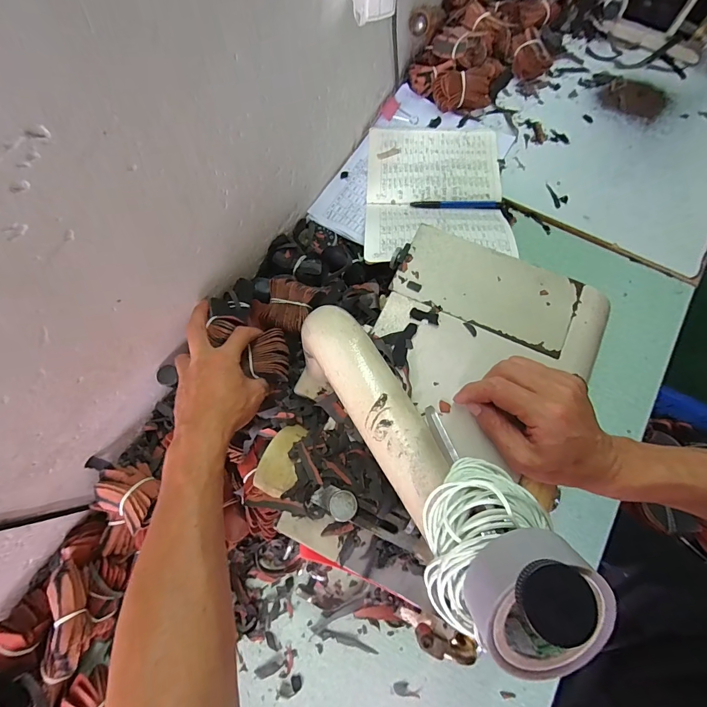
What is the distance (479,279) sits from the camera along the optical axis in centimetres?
39.2

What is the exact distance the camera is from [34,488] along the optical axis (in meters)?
0.351

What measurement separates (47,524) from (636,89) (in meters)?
1.041

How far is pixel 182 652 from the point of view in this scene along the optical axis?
0.218m

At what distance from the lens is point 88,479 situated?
40.7cm

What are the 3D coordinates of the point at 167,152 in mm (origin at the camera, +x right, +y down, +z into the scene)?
(-149, -161, 301)

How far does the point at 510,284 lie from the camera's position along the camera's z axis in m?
0.389

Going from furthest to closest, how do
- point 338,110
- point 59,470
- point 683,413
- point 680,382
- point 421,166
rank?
point 680,382 > point 683,413 > point 421,166 > point 338,110 > point 59,470

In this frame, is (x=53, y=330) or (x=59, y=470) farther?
(x=59, y=470)

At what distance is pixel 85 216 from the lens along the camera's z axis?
0.873ft

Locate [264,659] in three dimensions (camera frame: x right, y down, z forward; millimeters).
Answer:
(-99, 339, 415)

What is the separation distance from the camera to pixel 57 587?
39.0 centimetres

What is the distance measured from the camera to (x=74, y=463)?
1.260 feet

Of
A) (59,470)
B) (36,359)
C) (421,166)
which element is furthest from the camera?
(421,166)

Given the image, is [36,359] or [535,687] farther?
[535,687]

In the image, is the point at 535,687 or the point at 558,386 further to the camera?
the point at 535,687

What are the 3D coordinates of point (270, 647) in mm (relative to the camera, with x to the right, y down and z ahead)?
(-92, 327, 417)

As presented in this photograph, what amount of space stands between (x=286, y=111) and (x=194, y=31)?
0.151 m

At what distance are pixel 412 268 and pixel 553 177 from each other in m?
0.364

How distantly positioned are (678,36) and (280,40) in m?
0.701

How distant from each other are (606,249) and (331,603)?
60.3cm

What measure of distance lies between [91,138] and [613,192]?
67.0 centimetres

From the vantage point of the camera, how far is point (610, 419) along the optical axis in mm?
488
